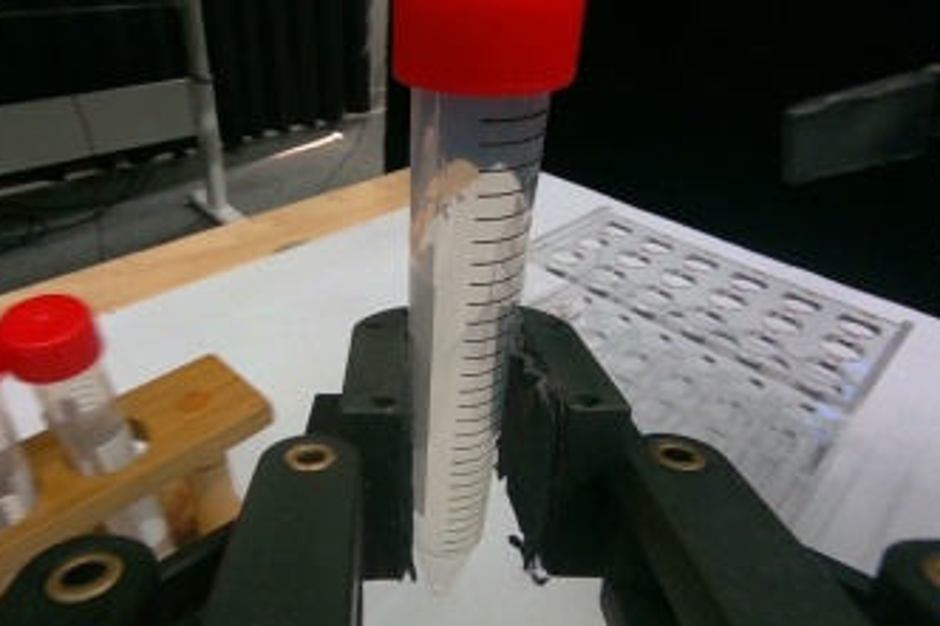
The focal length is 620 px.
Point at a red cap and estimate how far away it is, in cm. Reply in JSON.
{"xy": [488, 49], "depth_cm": 6.0}
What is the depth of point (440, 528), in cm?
10.2
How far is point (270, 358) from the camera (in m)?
0.343
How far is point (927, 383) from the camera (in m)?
0.349
